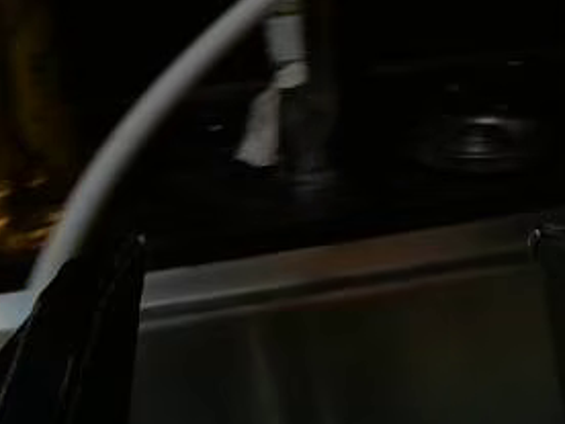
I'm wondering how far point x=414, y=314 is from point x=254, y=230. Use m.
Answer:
0.095 metres
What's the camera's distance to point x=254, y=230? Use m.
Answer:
0.450 metres
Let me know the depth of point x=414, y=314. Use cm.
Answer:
43.3 centimetres
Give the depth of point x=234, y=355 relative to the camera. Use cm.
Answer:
43.0 centimetres
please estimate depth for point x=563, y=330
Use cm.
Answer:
10.7 centimetres
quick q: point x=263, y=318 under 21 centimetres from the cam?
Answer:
Nope
